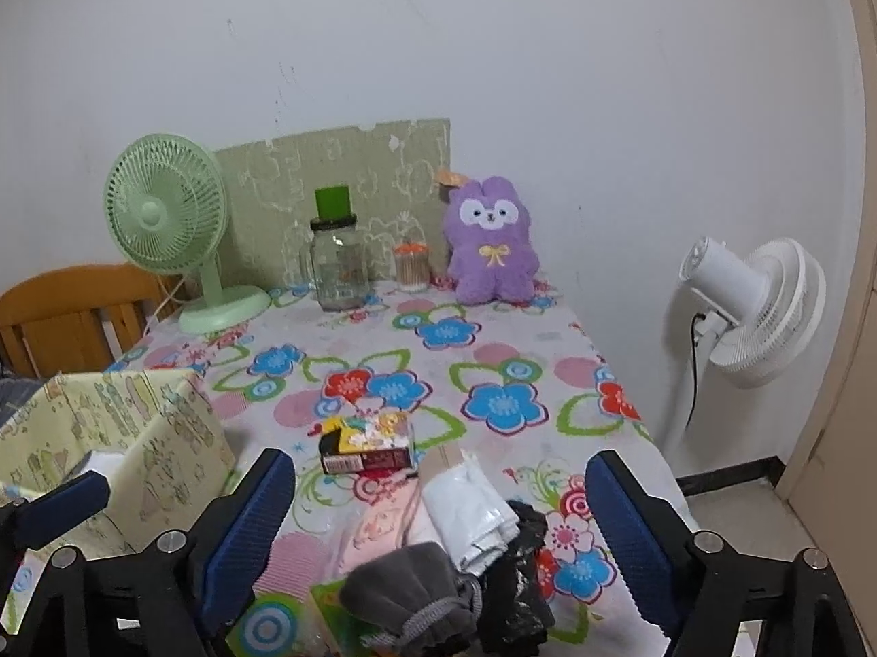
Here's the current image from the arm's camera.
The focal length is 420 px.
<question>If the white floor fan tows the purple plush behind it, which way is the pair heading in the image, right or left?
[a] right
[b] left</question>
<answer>[a] right</answer>
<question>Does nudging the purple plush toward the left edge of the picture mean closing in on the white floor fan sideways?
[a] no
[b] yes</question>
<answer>[a] no</answer>
